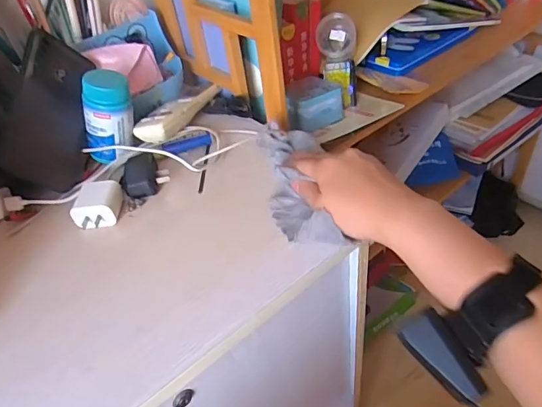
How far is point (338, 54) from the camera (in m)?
0.62
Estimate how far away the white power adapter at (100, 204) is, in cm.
45.3
